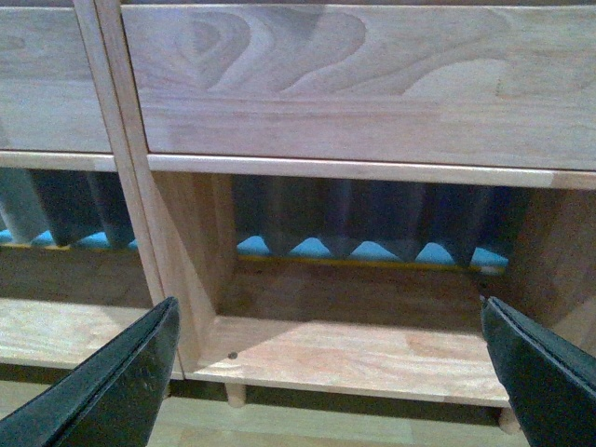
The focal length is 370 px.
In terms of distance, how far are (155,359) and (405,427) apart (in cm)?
64.0

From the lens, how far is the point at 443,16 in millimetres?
290

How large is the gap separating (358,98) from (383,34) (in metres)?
0.053

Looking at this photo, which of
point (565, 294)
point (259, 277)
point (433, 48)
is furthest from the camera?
point (259, 277)

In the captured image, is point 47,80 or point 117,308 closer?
point 47,80

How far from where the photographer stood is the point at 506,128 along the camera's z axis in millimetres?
329

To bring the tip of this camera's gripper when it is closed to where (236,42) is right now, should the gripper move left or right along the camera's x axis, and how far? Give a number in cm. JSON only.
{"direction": "left", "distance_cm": 6.1}

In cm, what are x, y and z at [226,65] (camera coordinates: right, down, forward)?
(-6.3, -14.3, 32.5)

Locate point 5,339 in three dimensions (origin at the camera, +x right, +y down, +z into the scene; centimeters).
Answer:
(-49.8, 18.9, 62.4)

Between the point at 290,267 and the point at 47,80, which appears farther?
the point at 290,267

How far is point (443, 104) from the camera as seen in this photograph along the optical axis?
0.323m

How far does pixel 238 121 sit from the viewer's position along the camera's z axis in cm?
35.1

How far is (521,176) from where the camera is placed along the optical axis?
353mm

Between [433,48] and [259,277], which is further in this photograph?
[259,277]

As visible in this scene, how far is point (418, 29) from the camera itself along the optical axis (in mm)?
296

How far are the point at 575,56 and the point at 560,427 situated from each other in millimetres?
330

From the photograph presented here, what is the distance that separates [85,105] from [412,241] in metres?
0.658

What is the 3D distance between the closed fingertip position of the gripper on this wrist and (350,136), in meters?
0.273

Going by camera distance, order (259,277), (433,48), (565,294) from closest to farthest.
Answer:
(433,48) → (565,294) → (259,277)

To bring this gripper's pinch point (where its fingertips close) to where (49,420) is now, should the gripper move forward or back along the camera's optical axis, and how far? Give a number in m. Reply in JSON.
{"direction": "back", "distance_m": 0.040}

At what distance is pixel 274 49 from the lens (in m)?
0.314

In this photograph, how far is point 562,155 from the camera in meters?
0.338

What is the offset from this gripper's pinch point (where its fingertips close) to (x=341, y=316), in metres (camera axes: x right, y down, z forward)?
(0.073, 0.142, 0.593)

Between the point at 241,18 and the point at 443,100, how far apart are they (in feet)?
0.608

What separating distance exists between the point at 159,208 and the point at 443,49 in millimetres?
324

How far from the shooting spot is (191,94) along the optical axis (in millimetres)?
342

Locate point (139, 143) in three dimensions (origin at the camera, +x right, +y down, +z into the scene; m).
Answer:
(-0.161, -0.085, 0.375)
